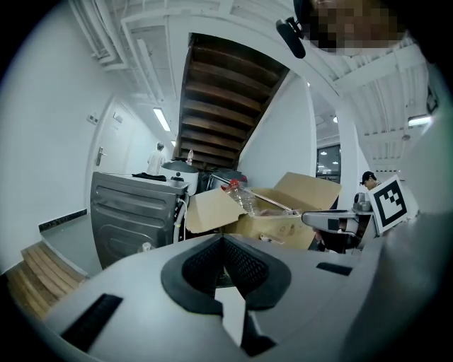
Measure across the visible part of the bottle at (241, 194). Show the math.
Physical size ~ 28.1 cm
Opposite edges: (230, 184), (257, 210)
Apparent size = sqrt((257 - 230)**2 + (210 - 184)**2) = 37 px
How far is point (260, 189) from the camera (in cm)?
102.5
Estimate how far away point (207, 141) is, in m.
1.953
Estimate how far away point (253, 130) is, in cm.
174.1
